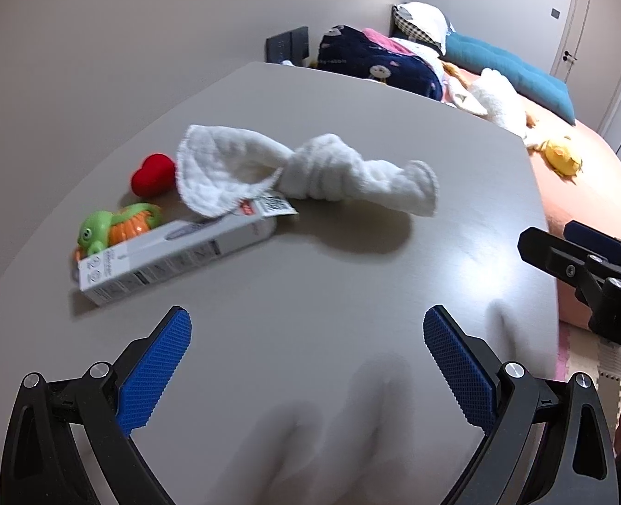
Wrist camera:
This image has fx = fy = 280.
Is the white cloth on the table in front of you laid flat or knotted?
The white cloth is knotted.
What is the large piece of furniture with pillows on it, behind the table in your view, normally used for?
It is normally used for sleeping or resting on.
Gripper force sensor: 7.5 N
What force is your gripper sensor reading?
My gripper force sensor reads 7.5 N.
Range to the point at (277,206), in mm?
196 millimetres
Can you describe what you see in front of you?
I see a pale table with a white cloth, a slim printed box, a red heart and a small green and orange toy on it, with a bed covered in soft items behind it.
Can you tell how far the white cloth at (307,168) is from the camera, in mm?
192 millimetres
